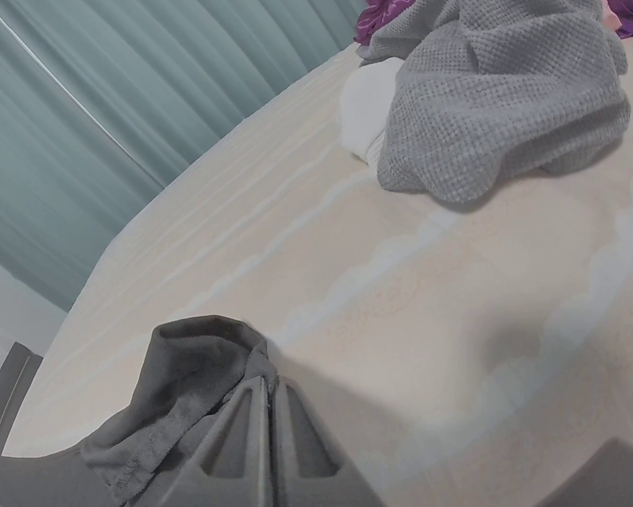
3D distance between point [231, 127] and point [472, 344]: 133 cm.
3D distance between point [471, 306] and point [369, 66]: 23 cm.
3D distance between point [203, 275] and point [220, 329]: 10 cm.
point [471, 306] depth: 9 cm.
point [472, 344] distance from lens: 8 cm.
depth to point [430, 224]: 13 cm.
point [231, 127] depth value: 113 cm.
